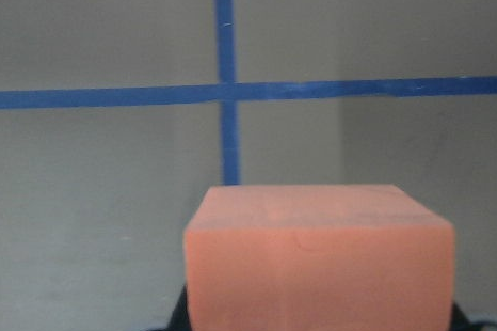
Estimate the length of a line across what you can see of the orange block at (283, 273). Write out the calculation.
Physical span ≈ 6.4 cm
Endpoints: (187, 273), (453, 273)
Span in the image = 453 − 187 = 266 px
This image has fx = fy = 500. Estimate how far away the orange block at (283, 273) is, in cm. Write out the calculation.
Distance = focal length × physical span / span in the image = 500 × 6.4 / 266 = 12.0 cm
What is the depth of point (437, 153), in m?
0.270
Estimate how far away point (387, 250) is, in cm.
11.8
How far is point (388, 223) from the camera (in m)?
0.122
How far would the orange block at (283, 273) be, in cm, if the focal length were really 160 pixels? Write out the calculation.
Distance = focal length × physical span / span in the image = 160 × 6.4 / 266 = 3.8 cm
